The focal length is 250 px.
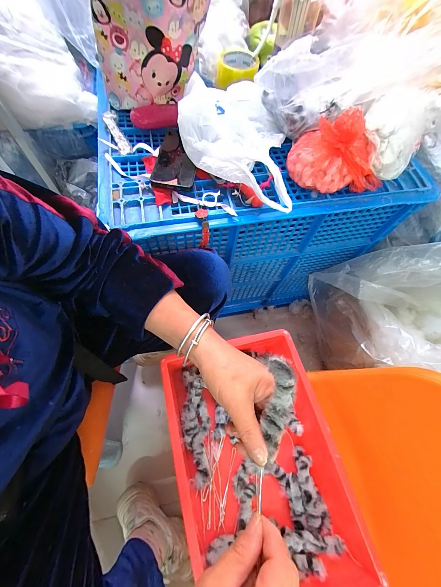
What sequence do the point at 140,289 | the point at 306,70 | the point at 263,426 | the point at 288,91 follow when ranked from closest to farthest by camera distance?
the point at 263,426
the point at 140,289
the point at 306,70
the point at 288,91

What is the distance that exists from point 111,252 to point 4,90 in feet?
2.128

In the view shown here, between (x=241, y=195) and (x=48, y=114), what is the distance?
2.166ft

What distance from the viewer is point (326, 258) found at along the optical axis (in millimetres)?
667

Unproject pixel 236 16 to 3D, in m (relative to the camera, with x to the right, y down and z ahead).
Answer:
(0.038, -0.687, 0.579)

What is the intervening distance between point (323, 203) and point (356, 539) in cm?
54.5

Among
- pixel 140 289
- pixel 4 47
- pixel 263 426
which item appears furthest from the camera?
pixel 4 47

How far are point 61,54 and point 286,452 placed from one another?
3.768 feet

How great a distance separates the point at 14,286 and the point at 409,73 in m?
0.643

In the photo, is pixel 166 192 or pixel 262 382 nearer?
pixel 262 382

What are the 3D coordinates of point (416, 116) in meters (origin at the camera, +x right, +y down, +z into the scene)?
(0.329, -0.302, 0.420)

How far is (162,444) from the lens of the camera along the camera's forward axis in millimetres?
735

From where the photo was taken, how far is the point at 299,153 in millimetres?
430

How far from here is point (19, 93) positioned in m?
0.591

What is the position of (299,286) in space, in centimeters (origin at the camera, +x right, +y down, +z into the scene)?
(25.9, -2.7, 82.9)

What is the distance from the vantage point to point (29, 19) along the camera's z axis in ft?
1.905

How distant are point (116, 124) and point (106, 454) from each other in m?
0.794

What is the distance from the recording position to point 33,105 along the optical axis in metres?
0.626

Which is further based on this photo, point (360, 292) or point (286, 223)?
point (360, 292)

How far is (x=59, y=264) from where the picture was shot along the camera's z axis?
0.946 feet

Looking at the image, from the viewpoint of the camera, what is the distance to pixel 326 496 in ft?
1.443

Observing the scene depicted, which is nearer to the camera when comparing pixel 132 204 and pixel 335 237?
pixel 132 204

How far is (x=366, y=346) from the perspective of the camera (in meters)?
0.614
